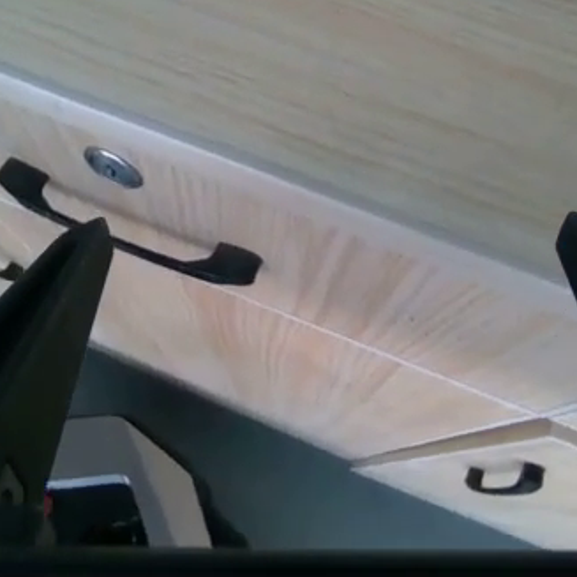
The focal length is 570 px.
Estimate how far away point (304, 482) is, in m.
0.988
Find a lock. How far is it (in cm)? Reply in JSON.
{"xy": [112, 166], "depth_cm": 21.4}
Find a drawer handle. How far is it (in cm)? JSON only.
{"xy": [230, 265], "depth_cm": 24.6}
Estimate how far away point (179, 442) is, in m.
1.001
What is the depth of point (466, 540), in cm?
97.7
